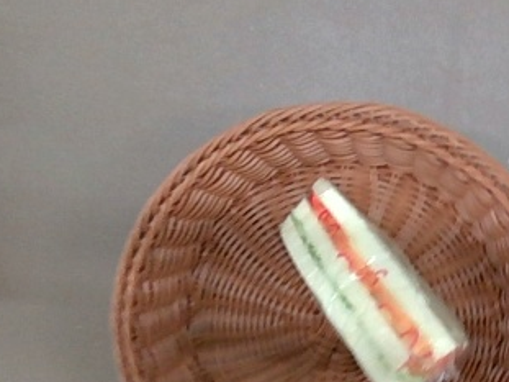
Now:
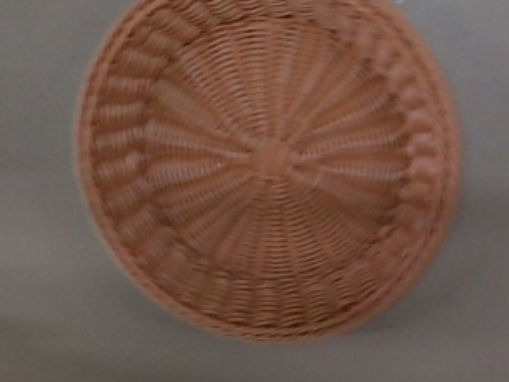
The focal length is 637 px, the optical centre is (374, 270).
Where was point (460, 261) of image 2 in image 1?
out of view
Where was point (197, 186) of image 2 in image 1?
[248, 343]
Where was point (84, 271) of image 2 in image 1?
out of view
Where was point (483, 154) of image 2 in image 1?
out of view
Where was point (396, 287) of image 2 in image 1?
out of view
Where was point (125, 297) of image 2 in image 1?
out of view
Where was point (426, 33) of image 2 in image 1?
out of view
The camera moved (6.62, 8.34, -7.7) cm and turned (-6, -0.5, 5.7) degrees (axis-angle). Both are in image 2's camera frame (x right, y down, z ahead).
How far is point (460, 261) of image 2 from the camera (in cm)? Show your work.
Match in image 1: out of view, so can't triangulate
Depth ≈ 56.4 cm
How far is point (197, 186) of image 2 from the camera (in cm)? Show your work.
Match in image 1: (248, 343)
Lens distortion: small
With the camera's turn undone = (248, 343) rotated by (6, 0.5, -5.7) degrees = (259, 288)
Parallax in y = 288 - 186 = 102 px
Pixels from centre = 288 - 270 = 18 px
Depth = (focal length * move down - pixels from centre * move ahead) / parallax = (637 * 8.34 - 18 * (-7.7)) / 102 = (5312.58 - (-138.6)) / 102 = 5451.18 / 102 = 53.4 cm
